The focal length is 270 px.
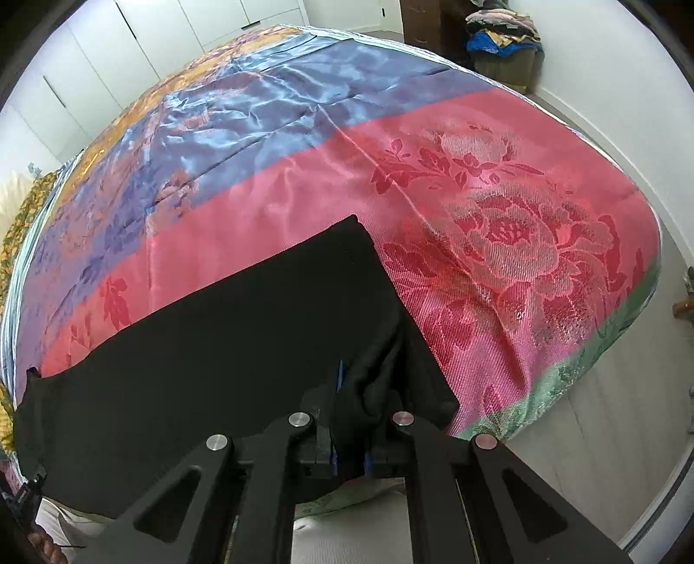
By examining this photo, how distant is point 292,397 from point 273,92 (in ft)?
1.216

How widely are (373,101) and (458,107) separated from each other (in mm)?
85

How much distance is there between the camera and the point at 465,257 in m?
0.132

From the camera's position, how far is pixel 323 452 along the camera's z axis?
6.6 centimetres

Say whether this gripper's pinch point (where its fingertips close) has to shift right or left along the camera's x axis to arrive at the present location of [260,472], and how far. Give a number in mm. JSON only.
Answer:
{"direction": "left", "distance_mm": 23}

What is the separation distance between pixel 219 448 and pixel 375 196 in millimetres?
162

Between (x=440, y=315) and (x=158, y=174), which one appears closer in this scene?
(x=440, y=315)

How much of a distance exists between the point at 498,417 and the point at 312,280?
4.58 inches

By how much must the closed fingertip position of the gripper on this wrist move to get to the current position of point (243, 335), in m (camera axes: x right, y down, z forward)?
(-0.058, -0.017, 0.005)

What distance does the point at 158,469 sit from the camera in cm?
11.2

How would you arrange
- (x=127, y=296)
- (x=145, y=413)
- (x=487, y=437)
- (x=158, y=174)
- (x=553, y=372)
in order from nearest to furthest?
(x=487, y=437) → (x=553, y=372) → (x=145, y=413) → (x=127, y=296) → (x=158, y=174)

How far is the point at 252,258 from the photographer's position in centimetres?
17.3

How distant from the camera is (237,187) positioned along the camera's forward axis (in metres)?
0.208

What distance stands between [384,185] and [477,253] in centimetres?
7.9

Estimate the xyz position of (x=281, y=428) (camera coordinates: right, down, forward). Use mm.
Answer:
(-21, 39, 72)

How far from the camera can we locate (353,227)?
0.475 ft

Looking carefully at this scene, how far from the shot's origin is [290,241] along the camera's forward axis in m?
0.171

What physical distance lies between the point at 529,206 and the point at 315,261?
0.136 m

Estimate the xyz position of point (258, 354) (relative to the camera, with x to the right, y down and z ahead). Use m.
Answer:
(-0.047, 0.028, 0.128)

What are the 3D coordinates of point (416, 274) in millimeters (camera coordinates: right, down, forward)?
(35, -13, 139)

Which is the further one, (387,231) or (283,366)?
(387,231)

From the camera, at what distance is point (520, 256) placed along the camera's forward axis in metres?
0.122

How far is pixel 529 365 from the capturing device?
0.338ft

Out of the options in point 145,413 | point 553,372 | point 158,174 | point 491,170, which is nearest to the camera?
point 553,372

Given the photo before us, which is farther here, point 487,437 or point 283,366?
point 283,366

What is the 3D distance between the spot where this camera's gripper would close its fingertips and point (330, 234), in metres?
0.075

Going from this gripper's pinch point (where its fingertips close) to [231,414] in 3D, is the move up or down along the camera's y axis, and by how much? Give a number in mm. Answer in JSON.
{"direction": "down", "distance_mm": 23}
